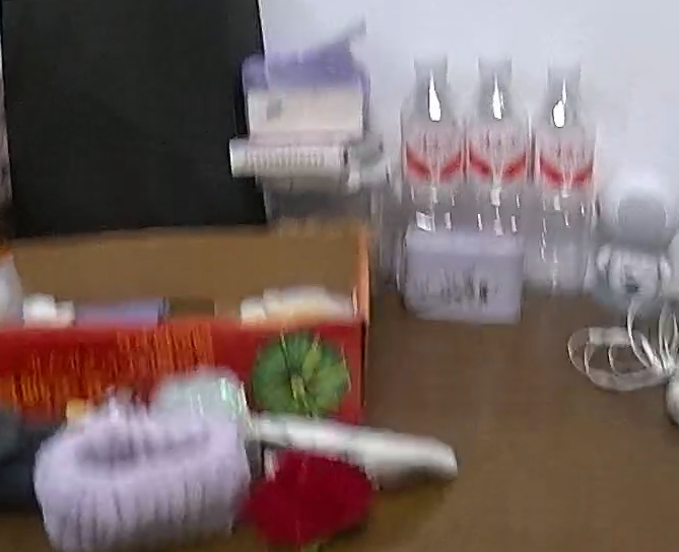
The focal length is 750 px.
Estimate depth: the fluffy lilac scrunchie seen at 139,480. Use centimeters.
30.6 cm

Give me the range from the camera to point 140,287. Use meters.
0.653 m

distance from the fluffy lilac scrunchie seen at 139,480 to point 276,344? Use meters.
0.141 m

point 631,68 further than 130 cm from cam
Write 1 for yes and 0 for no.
0

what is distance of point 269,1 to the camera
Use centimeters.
72.7 cm

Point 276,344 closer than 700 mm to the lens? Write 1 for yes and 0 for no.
1

